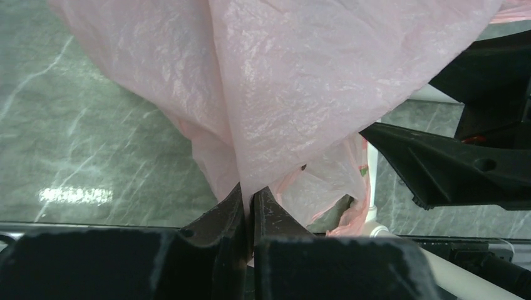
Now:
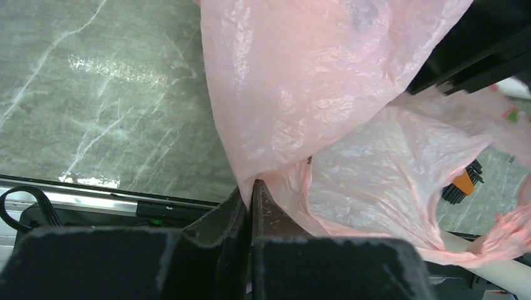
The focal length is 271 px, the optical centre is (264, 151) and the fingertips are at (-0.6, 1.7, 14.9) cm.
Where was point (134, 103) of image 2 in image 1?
[106, 139]
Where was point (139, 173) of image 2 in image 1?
[116, 206]
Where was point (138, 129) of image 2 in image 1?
[112, 164]
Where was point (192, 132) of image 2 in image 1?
[167, 162]
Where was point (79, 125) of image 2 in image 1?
[50, 165]
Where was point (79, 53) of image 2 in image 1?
[46, 94]
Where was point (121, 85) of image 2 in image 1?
[91, 122]
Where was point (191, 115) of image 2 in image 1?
[165, 147]
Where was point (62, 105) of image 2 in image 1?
[31, 147]
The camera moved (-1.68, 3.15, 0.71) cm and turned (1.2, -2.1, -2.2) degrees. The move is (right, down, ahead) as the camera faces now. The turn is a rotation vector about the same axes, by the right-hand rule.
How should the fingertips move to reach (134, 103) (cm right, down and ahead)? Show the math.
In image 1: (106, 139)
Lens distortion: small
Without the rotation = (106, 139) rotated by (-1.2, 2.1, 2.2) degrees = (120, 139)
Shift in y = 139 - 103 = 36 px
Pixels from centre = 139 - 151 = -12 px
Depth = (focal length * move down - pixels from centre * move ahead) / shift = (271 * 3.15 - (-12) * 0.71) / 36 = (853.65 - (-8.52)) / 36 = 862.17 / 36 = 23.9 cm
Right of the camera = (x - centre x) * depth / focal length = (134 - 264) * 23.9 / 271 = -11.5 cm
Down from the camera = (y - centre y) * depth / focal length = (103 - 151) * 23.9 / 271 = -4.2 cm
From the fingertips = (right, down, depth) - fingertips = (-11.5, -4.2, 23.9) - (-0.6, 1.7, 14.9) = (-10.9, -5.9, 9.0) cm
Between the fingers? no
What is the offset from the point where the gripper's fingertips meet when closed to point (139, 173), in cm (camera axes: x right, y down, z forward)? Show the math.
In image 1: (116, 206)
Lens distortion: small
Without the rotation = (116, 206) rotated by (-1.2, 2.1, 2.2) degrees = (126, 205)
Shift in y = 205 - 173 = 32 px
Pixels from centre = 205 - 151 = 54 px
Depth = (focal length * move down - pixels from centre * move ahead) / shift = (271 * 3.15 - 54 * 0.71) / 32 = (853.65 - 38.34) / 32 = 815.31 / 32 = 25.5 cm
Right of the camera = (x - centre x) * depth / focal length = (139 - 264) * 25.5 / 271 = -11.8 cm
Down from the camera = (y - centre y) * depth / focal length = (173 - 151) * 25.5 / 271 = 2.1 cm
From the fingertips = (right, down, depth) - fingertips = (-11.8, 2.1, 25.5) - (-0.6, 1.7, 14.9) = (-11.2, 0.4, 10.6) cm
Between the fingers? no
